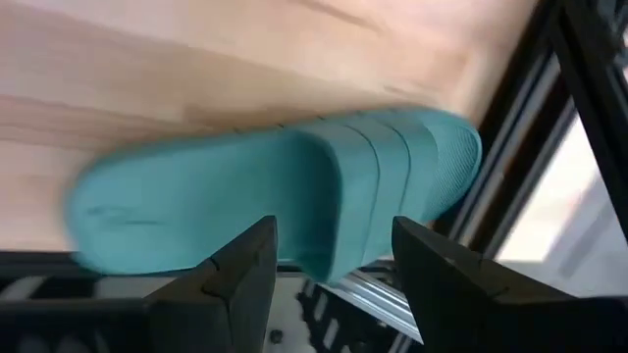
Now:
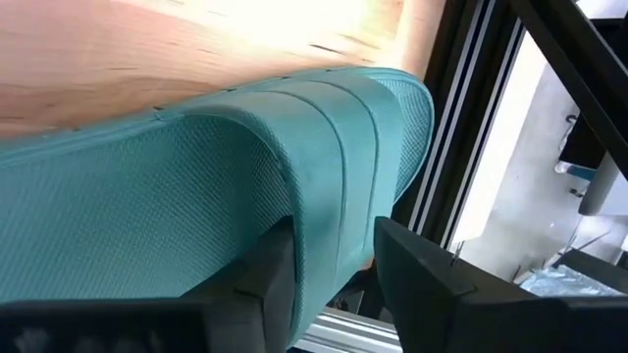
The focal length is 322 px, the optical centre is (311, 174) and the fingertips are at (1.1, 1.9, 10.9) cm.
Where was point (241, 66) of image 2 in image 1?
[336, 100]
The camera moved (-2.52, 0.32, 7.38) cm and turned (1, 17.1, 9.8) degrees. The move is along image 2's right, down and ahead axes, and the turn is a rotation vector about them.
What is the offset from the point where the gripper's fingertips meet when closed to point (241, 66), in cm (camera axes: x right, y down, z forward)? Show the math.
Match in image 1: (336, 100)
Lens distortion: small
Without the rotation = (336, 100) rotated by (-1, -17.1, -9.8) degrees = (226, 109)
Disparity in y = 109 - 66 = 43 px
Pixels from centre = 109 - 174 = -65 px
Depth = (focal length * move down - pixels from centre * move ahead) / disparity = (322 * 0.32 - (-65) * 7.38) / 43 = (103.04 - (-479.7)) / 43 = 582.74 / 43 = 13.6 cm
Right of the camera = (x - centre x) * depth / focal length = (241 - 311) * 13.6 / 322 = -3.0 cm
Down from the camera = (y - centre y) * depth / focal length = (66 - 174) * 13.6 / 322 = -4.6 cm
From the fingertips = (right, down, depth) - fingertips = (-3.0, -4.6, 13.6) - (1.1, 1.9, 10.9) = (-4.1, -6.5, 2.7) cm
Is that point where the fingertips would close? no
